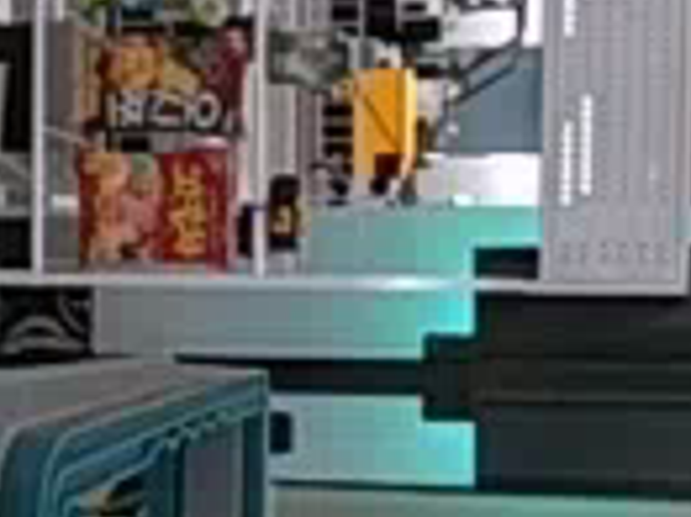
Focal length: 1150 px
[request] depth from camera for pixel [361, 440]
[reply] I'd say 226.2 centimeters.
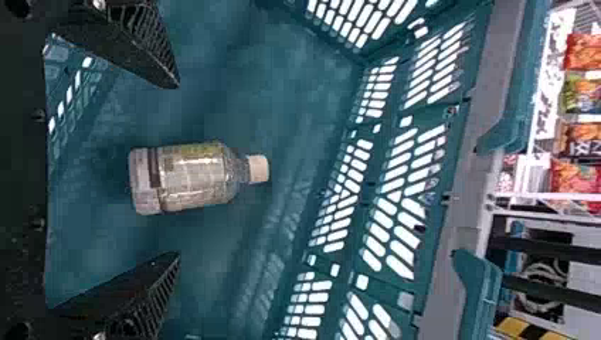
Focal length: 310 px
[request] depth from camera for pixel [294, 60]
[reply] I'd say 41.7 centimeters.
